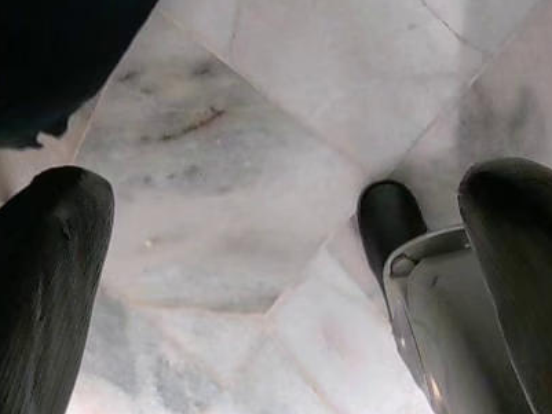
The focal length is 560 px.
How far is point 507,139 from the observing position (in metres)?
0.604

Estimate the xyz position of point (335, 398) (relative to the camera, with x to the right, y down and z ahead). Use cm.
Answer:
(6.8, 21.9, 66.3)

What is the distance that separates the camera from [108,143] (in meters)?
0.652

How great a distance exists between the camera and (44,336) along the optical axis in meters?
0.071

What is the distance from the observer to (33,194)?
8.1 cm

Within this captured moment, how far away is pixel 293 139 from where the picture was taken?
2.063ft

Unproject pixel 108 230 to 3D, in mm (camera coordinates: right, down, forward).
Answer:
(-31, 4, 102)

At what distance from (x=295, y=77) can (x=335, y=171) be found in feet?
0.375

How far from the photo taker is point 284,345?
0.662 meters

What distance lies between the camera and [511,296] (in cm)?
8.8

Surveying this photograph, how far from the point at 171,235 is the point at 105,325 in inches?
5.50

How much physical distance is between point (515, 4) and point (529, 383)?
590mm

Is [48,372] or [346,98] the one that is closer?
[48,372]

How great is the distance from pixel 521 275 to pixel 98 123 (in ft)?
2.055

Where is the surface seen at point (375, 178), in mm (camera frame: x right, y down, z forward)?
(111, -34, 625)

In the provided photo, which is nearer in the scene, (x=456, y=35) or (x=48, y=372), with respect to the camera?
(x=48, y=372)

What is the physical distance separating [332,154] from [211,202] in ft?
0.493

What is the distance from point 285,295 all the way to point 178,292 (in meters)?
0.127

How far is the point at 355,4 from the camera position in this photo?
1.947 feet

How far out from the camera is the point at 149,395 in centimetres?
68.8
